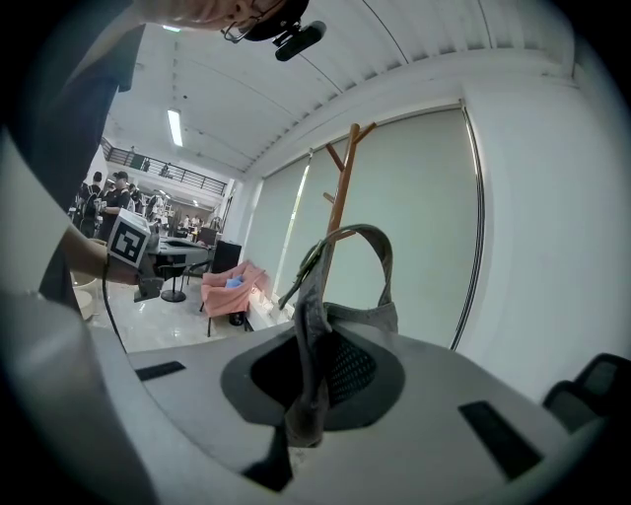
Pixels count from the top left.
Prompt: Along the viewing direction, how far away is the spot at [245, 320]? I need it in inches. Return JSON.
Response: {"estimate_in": 78.7}

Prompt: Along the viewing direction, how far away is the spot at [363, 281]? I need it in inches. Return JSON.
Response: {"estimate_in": 43.1}

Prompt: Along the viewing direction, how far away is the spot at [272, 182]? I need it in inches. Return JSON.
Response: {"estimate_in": 115.8}

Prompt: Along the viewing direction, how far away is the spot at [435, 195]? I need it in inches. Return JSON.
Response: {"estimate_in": 31.7}

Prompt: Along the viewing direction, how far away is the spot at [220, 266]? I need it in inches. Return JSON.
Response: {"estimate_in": 91.0}

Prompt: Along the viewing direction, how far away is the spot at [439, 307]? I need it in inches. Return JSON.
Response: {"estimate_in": 27.5}

